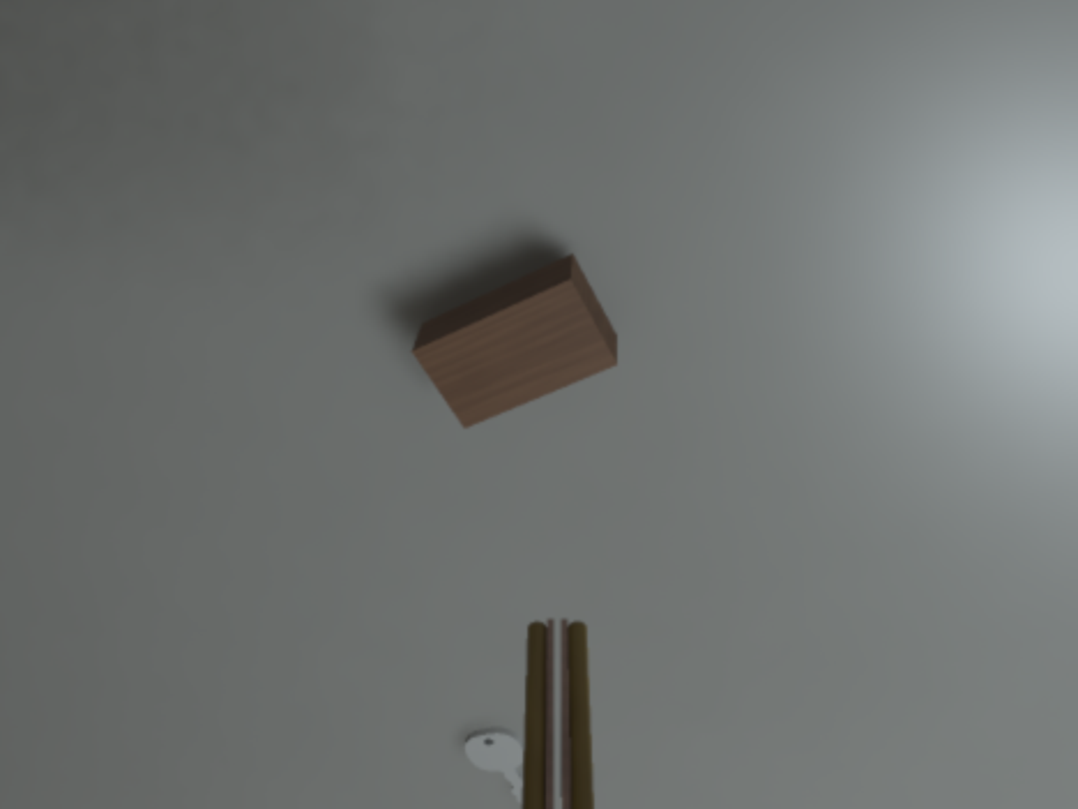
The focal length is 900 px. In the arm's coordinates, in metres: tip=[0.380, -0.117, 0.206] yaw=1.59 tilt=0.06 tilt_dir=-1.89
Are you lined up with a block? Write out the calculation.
Block: at (517, 342)
Spot straight below the gripper: (578, 346)
Error right in the image ≈ -0.016 m
Error up in the image ≈ 0.000 m
Image right, in the arm's axes = (cos(yaw), sin(yaw)) = (cos(1.59), sin(1.59)) = (-0.019, 1.000)
Image up, in the arm's axes = (-sin(yaw), cos(yaw)) = (-1.000, -0.019)
Move = error right × image right + error up × image up = -0.016 × (-0.019, 1.000) + 0.000 × (-1.000, -0.019) = (0.000, -0.016) m
New position = tip + move = (0.380, -0.117) + (0.000, -0.016) = (0.380, -0.133) m
Distance to move = √(0.000² + (-0.016)²) = 0.016 m
Lined up (within 0.02 m)? 0.016 < 0.02, so yes
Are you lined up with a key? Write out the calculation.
Key: at (498, 754)
Spot straight below the gripper: (578, 346)
Error right in the image ≈ -0.030 m
Error up in the image ≈ -0.193 m
Image right, in the arm's axes = (cos(yaw), sin(yaw)) = (cos(1.59), sin(1.59)) = (-0.019, 1.000)
Image up, in the arm's axes = (-sin(yaw), cos(yaw)) = (-1.000, -0.019)
Move = error right × image right + error up × image up = -0.030 × (-0.019, 1.000) + (-0.193) × (-1.000, -0.019) = (0.194, -0.026) m
New position = tip + move = (0.380, -0.117) + (0.194, -0.026) = (0.574, -0.143) m
Distance to move = √(0.194² + (-0.026)²) = 0.196 m
Lined up (within 0.02 m)? 0.196 ≥ 0.02, so no
